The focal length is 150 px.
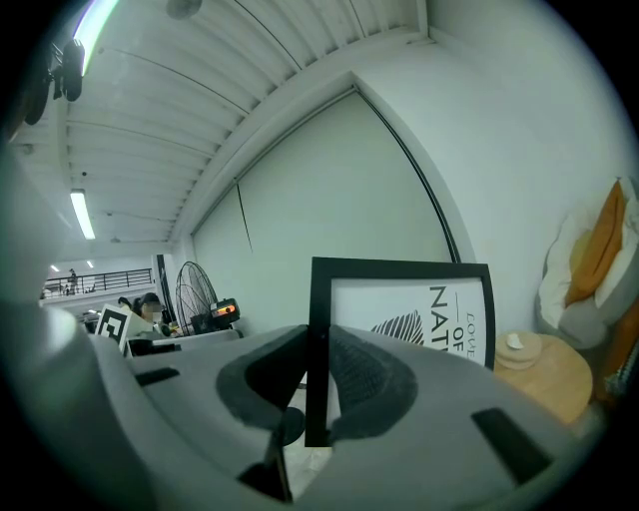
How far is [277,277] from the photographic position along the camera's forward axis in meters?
1.46

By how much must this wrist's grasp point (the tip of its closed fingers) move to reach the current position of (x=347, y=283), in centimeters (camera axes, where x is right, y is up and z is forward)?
(3.0, 2.9, 1.3)

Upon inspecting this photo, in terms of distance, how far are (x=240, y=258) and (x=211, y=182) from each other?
113.0 centimetres

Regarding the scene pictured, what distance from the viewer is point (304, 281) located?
4.366ft

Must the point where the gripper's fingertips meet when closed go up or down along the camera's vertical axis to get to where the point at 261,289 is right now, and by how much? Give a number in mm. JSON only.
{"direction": "down", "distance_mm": 337}

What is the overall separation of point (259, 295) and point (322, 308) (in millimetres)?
1678

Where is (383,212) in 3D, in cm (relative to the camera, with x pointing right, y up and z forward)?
(47.4, 31.0, 103.2)

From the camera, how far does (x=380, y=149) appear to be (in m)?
0.99

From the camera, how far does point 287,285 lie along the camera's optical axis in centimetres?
141.3

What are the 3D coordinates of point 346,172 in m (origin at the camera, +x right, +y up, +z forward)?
(0.224, 0.664, 1.116)

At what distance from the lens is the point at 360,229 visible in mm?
1109

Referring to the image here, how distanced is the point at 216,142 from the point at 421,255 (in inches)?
95.21

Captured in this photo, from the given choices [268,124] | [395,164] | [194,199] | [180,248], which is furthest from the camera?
[180,248]

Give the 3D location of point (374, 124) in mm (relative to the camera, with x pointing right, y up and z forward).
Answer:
(461, 1079, 976)

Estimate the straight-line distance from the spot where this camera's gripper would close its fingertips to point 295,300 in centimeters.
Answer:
135.4

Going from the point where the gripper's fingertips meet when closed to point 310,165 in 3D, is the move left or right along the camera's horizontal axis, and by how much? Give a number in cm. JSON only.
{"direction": "left", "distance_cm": 7.6}

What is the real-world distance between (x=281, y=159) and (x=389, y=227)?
1.25 meters

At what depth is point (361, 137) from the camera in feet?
3.40

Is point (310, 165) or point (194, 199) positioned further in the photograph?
point (194, 199)

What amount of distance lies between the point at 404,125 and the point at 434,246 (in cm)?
84.6

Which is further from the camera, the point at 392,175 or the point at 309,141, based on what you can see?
the point at 309,141

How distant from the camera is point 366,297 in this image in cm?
11.8

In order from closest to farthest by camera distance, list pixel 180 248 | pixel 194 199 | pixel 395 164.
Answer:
pixel 395 164 < pixel 194 199 < pixel 180 248

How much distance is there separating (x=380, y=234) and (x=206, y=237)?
2517 mm

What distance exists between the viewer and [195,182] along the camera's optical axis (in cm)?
173.0

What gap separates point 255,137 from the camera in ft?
4.17

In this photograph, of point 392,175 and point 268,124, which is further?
point 268,124
